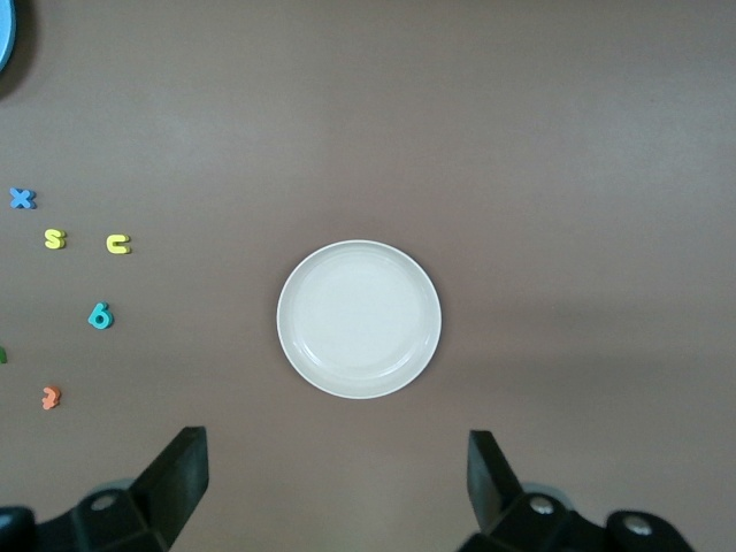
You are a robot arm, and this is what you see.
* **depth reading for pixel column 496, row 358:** 22.2 inches
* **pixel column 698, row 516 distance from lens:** 23.0 inches
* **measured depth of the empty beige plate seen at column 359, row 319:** 21.9 inches
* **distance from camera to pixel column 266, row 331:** 22.4 inches
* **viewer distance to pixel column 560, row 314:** 21.7 inches
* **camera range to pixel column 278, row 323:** 21.4 inches
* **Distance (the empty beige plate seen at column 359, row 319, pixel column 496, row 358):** 7.1 inches
